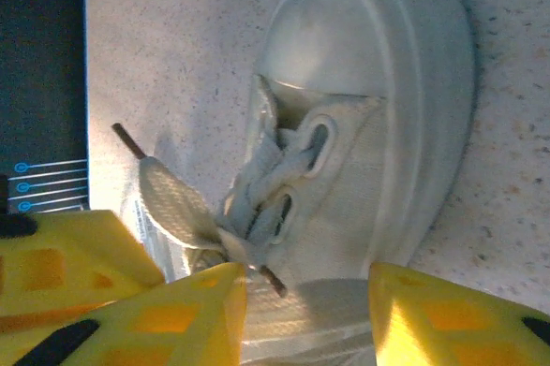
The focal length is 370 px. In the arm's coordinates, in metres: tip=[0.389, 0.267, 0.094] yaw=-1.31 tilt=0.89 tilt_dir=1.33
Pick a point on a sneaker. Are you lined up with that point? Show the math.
Sneaker: at (361, 101)
Where the gripper would land, going straight down: (423, 231)
Gap right in the picture ≈ -0.007 m
Gap up in the picture ≈ 0.046 m
Picture right, in the arm's axes = (cos(yaw), sin(yaw)) = (cos(-1.31), sin(-1.31)) = (0.258, -0.966)
Picture up, in the arm's axes = (-sin(yaw), cos(yaw)) = (0.966, 0.258)
Move = gap right × picture right + gap up × picture up = -0.007 × (0.258, -0.966) + 0.046 × (0.966, 0.258) = (0.043, 0.019) m
Target = tip + move = (0.389, 0.267) + (0.043, 0.019) = (0.432, 0.286) m
Distance to move = √(0.043² + 0.019²) = 0.047 m
Lined up (within 0.02 m)? 0.047 ≥ 0.02, so no
